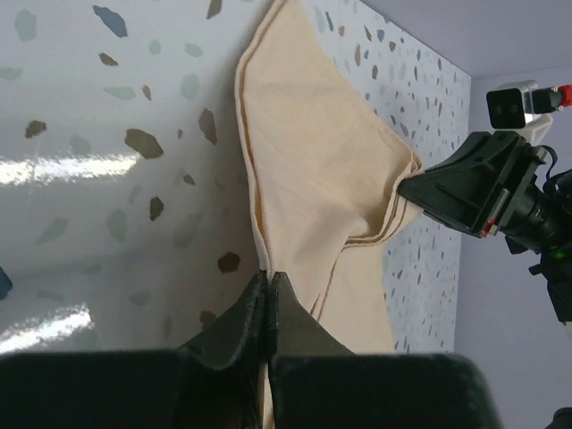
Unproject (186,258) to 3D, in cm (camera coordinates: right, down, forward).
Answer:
(-6.1, 2.4, 20.1)

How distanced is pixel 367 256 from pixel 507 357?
64.5 cm

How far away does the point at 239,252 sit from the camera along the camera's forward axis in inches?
9.23

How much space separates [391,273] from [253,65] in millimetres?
330

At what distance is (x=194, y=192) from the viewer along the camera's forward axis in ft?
0.660

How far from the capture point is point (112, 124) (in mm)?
161

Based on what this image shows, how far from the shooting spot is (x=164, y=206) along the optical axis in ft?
0.614

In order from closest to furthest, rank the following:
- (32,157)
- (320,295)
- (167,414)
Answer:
(167,414) < (32,157) < (320,295)

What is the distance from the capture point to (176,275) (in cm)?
19.7

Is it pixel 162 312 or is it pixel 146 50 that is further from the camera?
pixel 162 312

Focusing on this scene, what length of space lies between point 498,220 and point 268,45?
0.822 ft

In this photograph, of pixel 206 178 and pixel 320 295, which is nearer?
pixel 206 178

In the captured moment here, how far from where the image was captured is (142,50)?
0.169 m

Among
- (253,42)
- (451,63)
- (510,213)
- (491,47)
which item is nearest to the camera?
(253,42)

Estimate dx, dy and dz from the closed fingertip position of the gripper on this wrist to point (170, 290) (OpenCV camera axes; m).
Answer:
(-0.060, 0.016, 0.047)

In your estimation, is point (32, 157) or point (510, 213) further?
point (510, 213)

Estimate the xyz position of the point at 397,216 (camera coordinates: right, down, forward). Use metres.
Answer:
(0.094, -0.001, 0.312)

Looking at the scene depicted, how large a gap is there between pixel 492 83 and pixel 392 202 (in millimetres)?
567

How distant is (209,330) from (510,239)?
39.5 cm

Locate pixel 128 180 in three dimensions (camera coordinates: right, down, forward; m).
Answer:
(-0.080, -0.018, 0.170)

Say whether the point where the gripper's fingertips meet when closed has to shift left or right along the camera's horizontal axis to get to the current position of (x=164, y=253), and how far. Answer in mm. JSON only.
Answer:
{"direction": "left", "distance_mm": 61}

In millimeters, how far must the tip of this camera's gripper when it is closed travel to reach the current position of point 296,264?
103

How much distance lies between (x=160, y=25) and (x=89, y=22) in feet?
0.116

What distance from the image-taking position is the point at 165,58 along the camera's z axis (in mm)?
179

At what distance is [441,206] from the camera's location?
32.1cm

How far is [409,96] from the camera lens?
449mm

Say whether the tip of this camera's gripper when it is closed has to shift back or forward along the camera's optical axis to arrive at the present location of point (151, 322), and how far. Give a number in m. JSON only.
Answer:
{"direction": "forward", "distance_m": 0.039}
